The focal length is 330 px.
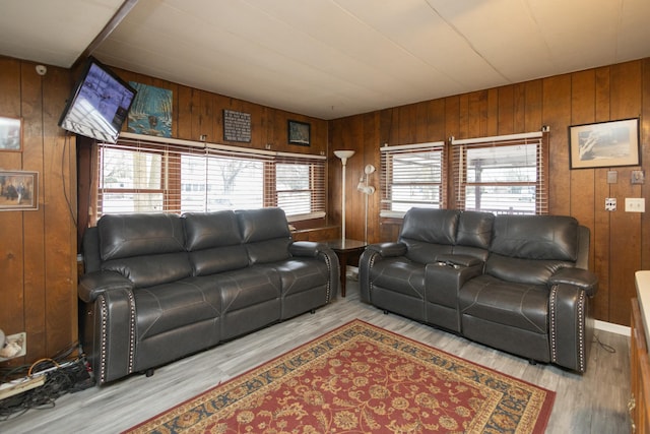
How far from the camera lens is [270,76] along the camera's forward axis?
3.31 m

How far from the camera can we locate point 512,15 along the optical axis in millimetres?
2186

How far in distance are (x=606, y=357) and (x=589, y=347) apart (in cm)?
40

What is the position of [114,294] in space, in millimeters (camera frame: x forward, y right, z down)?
(2164, -1390, 509)

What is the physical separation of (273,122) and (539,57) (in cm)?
305

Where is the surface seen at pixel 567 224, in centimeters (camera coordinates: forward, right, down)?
(296, 219, 6)

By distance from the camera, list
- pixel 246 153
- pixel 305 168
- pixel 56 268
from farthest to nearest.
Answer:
pixel 305 168
pixel 246 153
pixel 56 268

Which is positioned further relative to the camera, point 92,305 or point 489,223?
point 489,223

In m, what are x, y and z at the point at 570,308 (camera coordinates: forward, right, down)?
(2.26, 1.69, 0.63)

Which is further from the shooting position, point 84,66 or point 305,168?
point 305,168

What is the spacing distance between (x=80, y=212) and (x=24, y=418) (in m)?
1.59

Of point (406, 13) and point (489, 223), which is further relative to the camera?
point (489, 223)

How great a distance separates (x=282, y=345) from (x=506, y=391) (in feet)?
5.46

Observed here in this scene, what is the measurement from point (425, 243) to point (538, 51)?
206cm

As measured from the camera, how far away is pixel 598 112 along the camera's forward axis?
3.07 m

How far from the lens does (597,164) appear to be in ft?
10.1

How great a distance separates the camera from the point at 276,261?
3578mm

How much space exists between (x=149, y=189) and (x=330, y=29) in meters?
2.34

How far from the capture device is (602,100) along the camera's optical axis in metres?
3.05

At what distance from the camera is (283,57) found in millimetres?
2854

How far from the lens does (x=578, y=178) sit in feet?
10.5

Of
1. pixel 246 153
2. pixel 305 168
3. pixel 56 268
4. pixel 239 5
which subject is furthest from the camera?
pixel 305 168

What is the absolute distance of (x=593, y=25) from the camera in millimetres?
2305
